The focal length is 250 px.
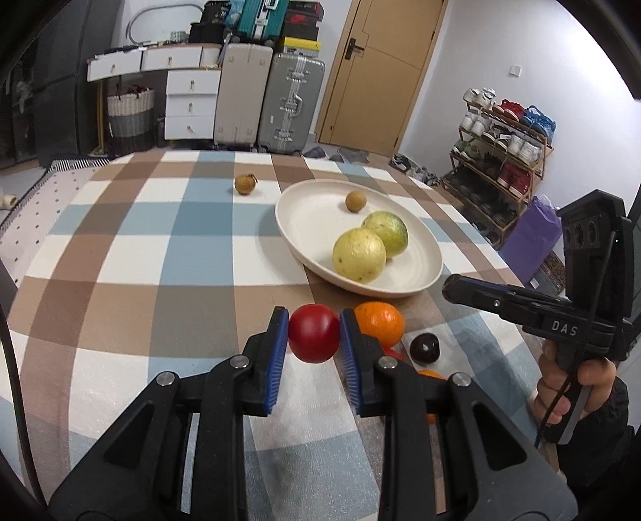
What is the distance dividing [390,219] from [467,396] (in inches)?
7.83

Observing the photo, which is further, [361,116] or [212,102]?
[361,116]

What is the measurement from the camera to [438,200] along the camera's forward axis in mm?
480

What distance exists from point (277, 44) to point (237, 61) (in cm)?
31.8

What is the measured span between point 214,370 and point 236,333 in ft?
0.31

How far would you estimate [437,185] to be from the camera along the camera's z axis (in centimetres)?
166.8

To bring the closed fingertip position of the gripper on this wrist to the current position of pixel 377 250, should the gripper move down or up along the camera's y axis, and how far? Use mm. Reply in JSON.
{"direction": "up", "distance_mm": 36}

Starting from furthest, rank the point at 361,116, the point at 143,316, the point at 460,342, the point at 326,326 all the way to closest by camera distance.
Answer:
the point at 361,116 > the point at 460,342 > the point at 143,316 > the point at 326,326

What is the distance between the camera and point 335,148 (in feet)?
6.89

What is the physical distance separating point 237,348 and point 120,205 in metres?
0.23

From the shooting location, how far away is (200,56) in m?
1.00

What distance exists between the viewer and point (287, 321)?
11.9 centimetres

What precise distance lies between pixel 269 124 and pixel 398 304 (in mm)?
1547

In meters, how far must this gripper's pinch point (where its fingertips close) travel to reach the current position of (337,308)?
0.08

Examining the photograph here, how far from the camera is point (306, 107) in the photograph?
141.1cm

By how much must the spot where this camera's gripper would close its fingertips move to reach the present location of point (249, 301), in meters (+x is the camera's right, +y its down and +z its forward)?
(-0.051, 0.005, 0.058)

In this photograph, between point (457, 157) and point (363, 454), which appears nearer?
point (363, 454)

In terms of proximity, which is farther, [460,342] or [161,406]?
[460,342]

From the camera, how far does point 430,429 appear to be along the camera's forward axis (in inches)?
5.14

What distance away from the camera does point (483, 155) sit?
1.34 m

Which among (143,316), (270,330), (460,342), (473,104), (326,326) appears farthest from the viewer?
(473,104)

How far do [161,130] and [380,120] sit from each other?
190.8 cm

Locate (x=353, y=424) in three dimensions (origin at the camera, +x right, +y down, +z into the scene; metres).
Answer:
(0.026, 0.113, 0.131)

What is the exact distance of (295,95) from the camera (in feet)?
4.38

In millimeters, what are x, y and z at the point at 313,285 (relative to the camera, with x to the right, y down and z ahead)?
(0, 31, 219)

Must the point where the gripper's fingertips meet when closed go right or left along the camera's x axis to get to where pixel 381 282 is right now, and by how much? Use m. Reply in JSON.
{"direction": "right", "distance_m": 0.067}

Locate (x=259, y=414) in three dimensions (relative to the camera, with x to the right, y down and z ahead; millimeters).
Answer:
(-18, 55, 68)
